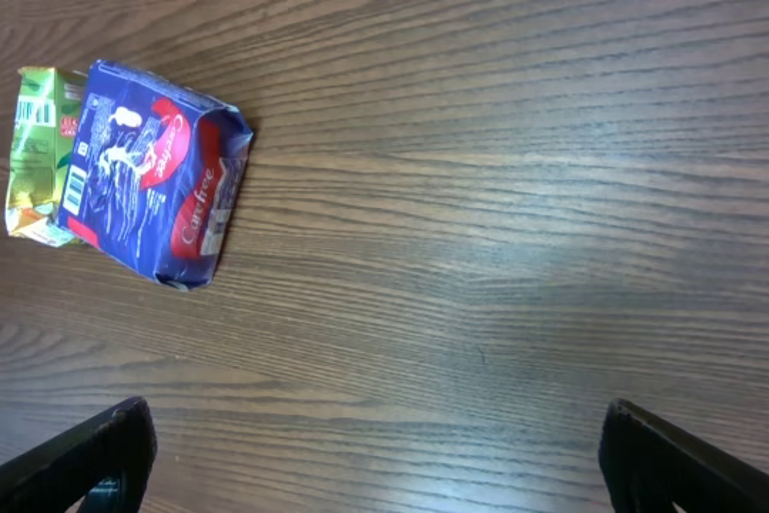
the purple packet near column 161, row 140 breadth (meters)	0.120
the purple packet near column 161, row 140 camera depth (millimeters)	294
